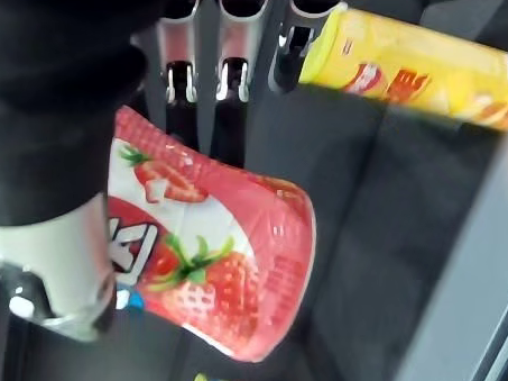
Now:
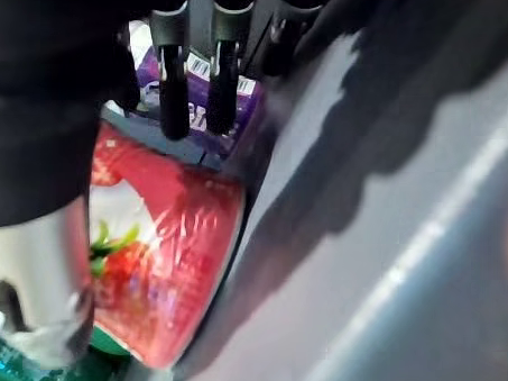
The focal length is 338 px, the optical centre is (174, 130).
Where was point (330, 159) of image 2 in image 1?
on the gripper
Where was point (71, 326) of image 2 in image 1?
on the gripper
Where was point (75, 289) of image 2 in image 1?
on the gripper
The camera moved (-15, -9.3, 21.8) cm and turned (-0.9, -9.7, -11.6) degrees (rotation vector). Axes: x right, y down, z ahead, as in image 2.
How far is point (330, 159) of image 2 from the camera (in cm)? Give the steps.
Match in image 1: it moves with the camera, so can't triangulate
Depth ≈ 7.7 cm
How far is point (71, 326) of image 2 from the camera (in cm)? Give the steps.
Match in image 1: it moves with the camera, so can't triangulate
Depth ≈ 8.3 cm
